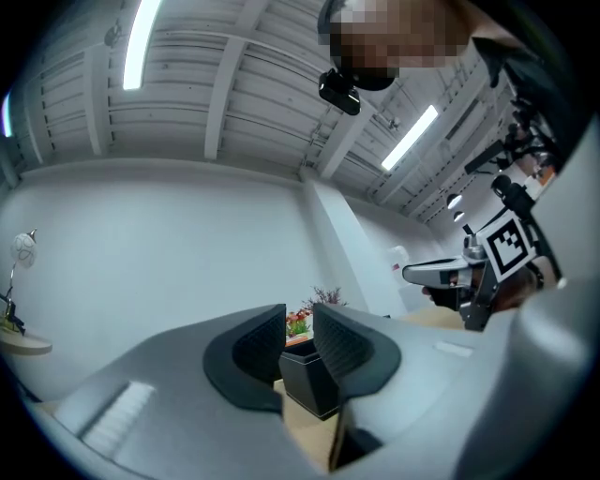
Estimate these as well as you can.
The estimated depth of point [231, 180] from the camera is 150cm.
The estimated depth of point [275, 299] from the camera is 106cm.
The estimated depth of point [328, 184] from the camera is 203cm.
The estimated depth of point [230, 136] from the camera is 148cm.
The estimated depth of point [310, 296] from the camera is 120cm.
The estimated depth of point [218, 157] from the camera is 149cm.
